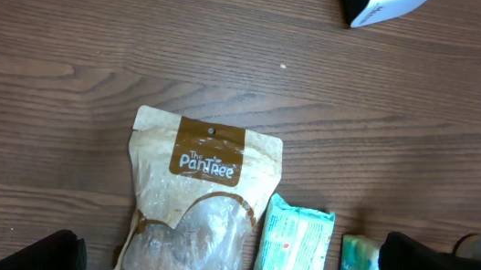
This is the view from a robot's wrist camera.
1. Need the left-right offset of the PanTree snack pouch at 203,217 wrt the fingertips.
Left: 0.7 in.
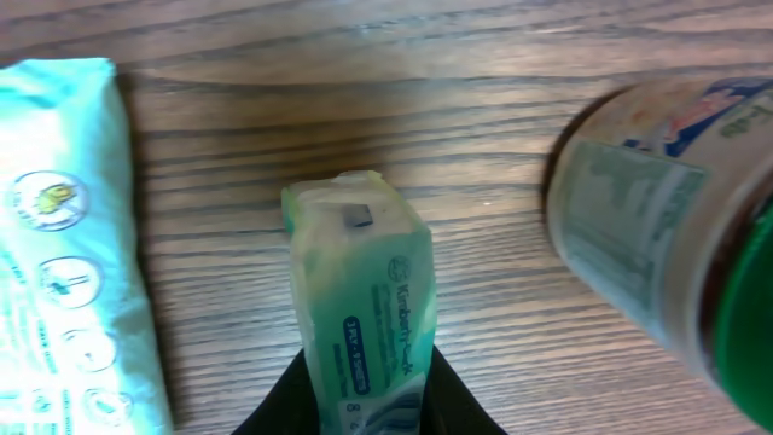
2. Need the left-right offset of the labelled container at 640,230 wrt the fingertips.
Right: 2.1 in.
